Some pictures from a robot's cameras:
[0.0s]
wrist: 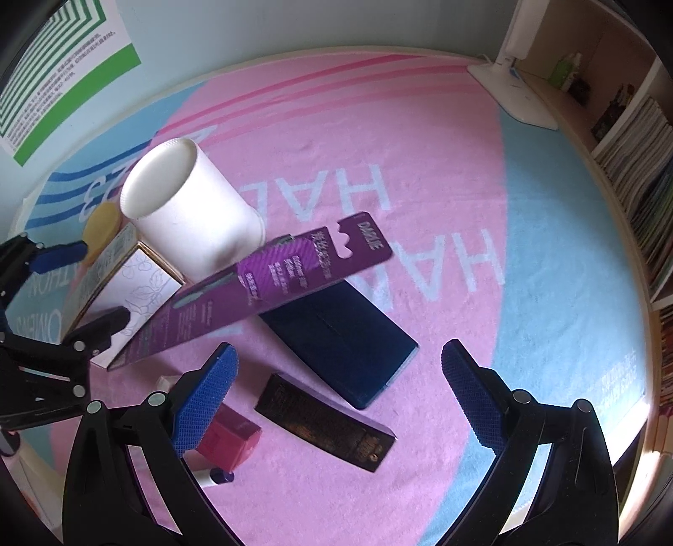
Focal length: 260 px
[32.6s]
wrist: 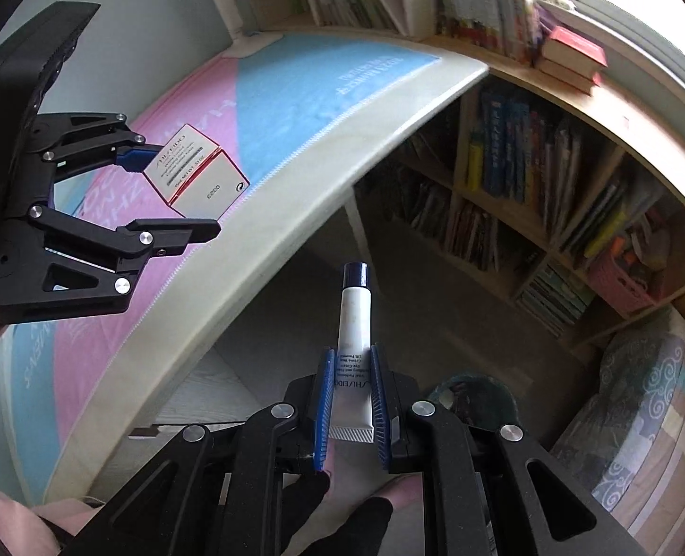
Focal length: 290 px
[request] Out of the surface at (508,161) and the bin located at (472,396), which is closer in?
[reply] The surface at (508,161).
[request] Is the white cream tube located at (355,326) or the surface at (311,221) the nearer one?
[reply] The white cream tube located at (355,326).
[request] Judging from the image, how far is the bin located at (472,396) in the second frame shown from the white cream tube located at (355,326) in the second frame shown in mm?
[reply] About 759 mm.
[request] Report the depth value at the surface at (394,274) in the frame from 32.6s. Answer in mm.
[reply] About 1010 mm.
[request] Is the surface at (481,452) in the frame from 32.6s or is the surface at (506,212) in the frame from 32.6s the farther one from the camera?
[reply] The surface at (506,212) in the frame from 32.6s.
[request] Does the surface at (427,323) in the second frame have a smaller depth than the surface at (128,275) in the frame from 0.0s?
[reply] No.
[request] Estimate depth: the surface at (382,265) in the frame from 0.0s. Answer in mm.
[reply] About 171 mm.
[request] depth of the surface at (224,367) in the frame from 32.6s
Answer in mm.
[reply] About 935 mm.
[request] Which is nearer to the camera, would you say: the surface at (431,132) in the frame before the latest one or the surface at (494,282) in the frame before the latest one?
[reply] The surface at (494,282) in the frame before the latest one.
